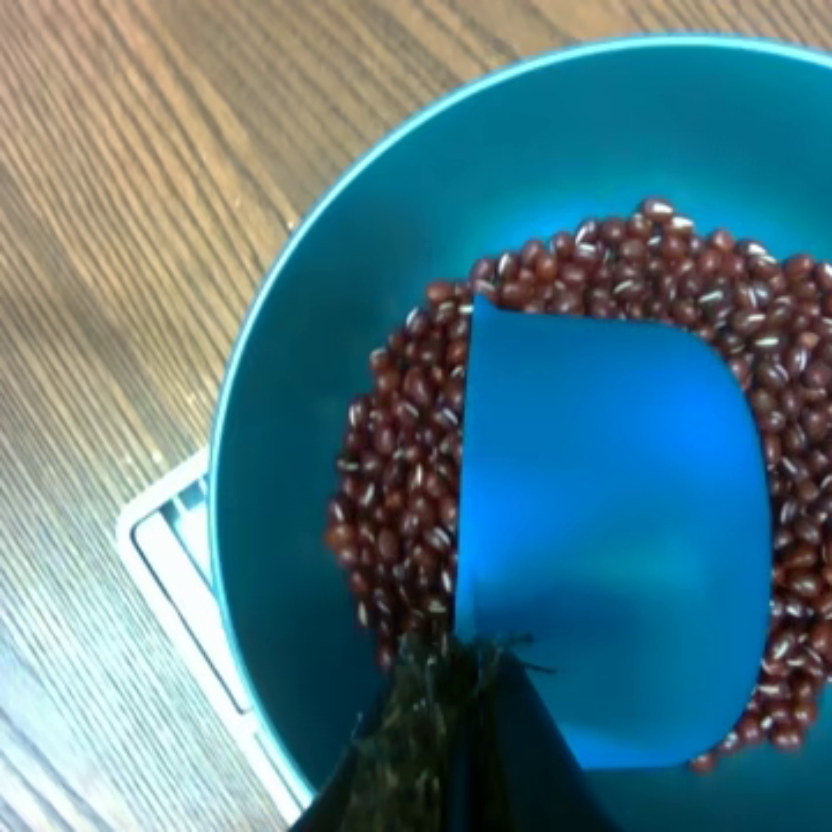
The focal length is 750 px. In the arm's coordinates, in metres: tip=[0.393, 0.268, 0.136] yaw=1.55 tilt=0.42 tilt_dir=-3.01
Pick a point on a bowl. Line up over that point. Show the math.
Bowl: pixel (798, 151)
Spot straight below the gripper: (508, 520)
Error right in the image: about 0.059 m
Error up in the image: about 0.087 m
Image right, in the arm's axes = (cos(yaw), sin(yaw)) = (cos(1.55), sin(1.55)) = (0.021, 1.000)
Image up, in the arm's axes = (-sin(yaw), cos(yaw)) = (-1.000, 0.021)
Move = error right * image right + error up * image up = 0.059 * (0.021, 1.000) + 0.087 * (-1.000, 0.021) = (-0.086, 0.061) m
Goal = tip + move = (0.393, 0.268) + (-0.086, 0.061) = (0.307, 0.329) m
Distance to move = sqrt((-0.086)^2 + 0.061^2) = 0.105 m
Lined up to begin with (within 0.02 m)? 0.105 >= 0.02, so no
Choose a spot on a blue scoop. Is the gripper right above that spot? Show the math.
Blue scoop: pixel (613, 535)
Spot straight below the gripper: (508, 520)
Error right in the image: about 0.019 m
Error up in the image: about 0.017 m
Image right, in the arm's axes = (cos(yaw), sin(yaw)) = (cos(1.55), sin(1.55)) = (0.021, 1.000)
Image up, in the arm's axes = (-sin(yaw), cos(yaw)) = (-1.000, 0.021)
Move = error right * image right + error up * image up = 0.019 * (0.021, 1.000) + 0.017 * (-1.000, 0.021) = (-0.017, 0.019) m
Goal = tip + move = (0.393, 0.268) + (-0.017, 0.019) = (0.376, 0.287) m
Distance to move = sqrt((-0.017)^2 + 0.019^2) = 0.025 m
Lined up (within 0.02 m)? 0.025 >= 0.02, so no
